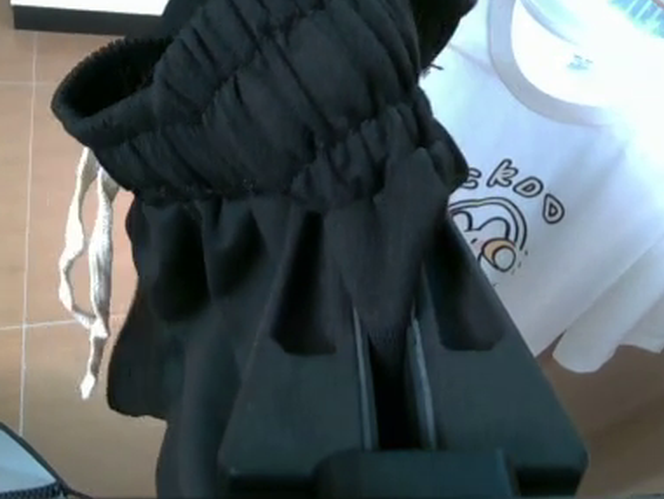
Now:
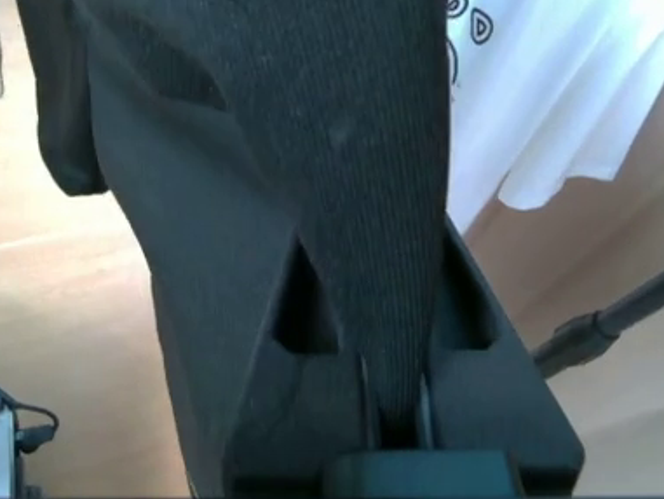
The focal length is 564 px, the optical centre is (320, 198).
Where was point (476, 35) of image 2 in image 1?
[548, 216]
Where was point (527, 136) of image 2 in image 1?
[585, 307]
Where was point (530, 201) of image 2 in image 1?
[585, 365]
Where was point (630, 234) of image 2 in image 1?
out of view
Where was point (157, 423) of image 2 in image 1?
out of view
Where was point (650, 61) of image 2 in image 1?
out of view
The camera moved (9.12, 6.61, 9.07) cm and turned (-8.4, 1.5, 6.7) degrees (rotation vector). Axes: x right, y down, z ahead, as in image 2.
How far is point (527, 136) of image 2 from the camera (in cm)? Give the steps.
In image 1: (585, 307)
Lens distortion: small
With the camera's turn undone = (585, 307) rotated by (8.4, -1.5, -6.7) degrees = (570, 193)
Parallax in y = 193 - 136 = 57 px
Pixels from centre = 193 - 198 = -5 px
Depth = (focal length · move down - pixels from centre · move ahead) / parallax = (564 · 6.61 - (-5) · 9.07) / 57 = (3728.04 - (-45.35)) / 57 = 3773.39 / 57 = 66.2 cm
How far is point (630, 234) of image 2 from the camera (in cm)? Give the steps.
In image 1: out of view, so can't triangulate
Estimated depth ≈ 71.5 cm
